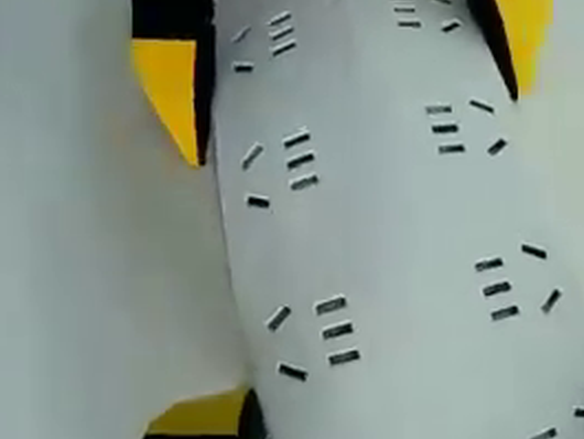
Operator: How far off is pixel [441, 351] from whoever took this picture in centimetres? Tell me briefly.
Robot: Close to 10.1 centimeters.
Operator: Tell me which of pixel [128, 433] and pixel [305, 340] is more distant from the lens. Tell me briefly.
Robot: pixel [128, 433]
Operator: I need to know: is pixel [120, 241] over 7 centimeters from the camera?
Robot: yep
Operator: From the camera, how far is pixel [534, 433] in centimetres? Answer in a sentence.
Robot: I'd estimate 8.9 centimeters.
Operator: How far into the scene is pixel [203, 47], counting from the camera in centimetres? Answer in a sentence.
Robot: The depth is 13.3 centimeters.
